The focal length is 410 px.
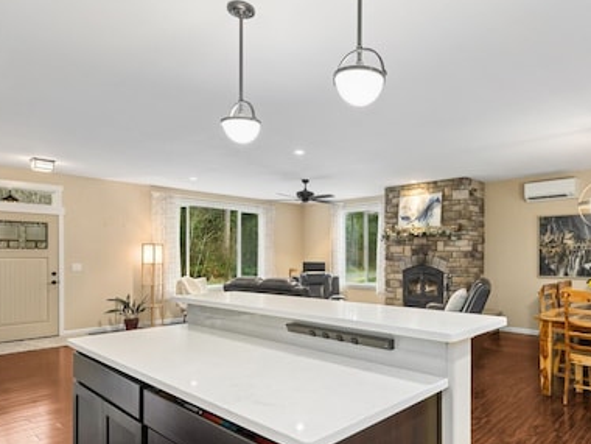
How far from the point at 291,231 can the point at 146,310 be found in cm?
364

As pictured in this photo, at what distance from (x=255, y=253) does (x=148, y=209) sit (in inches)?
93.8

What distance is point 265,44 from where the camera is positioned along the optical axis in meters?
2.74

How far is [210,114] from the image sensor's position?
13.6ft

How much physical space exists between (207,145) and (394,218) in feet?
12.2

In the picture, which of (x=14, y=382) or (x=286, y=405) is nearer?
(x=286, y=405)

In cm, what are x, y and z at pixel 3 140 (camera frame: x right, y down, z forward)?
(-315, -85, 543)

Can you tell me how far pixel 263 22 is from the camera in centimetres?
250

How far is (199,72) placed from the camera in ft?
10.6

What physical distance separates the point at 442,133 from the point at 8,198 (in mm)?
6325

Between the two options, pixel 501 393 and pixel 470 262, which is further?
pixel 470 262

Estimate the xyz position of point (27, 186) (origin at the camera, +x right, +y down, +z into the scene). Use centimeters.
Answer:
(-387, -47, 712)

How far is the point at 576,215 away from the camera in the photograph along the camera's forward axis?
18.3ft

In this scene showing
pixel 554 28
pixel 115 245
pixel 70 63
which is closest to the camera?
pixel 554 28

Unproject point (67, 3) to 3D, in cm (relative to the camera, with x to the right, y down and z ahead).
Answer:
(-113, -111, 253)

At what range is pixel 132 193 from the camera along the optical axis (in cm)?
809

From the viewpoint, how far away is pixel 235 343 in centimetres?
210

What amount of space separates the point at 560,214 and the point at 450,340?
19.0 feet

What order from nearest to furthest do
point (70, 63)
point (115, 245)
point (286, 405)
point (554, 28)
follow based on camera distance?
point (286, 405)
point (554, 28)
point (70, 63)
point (115, 245)

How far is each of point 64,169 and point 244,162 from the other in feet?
9.09

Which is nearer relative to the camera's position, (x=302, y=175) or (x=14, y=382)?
(x=14, y=382)

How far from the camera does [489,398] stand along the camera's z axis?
11.0 feet

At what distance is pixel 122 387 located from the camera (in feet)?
5.78
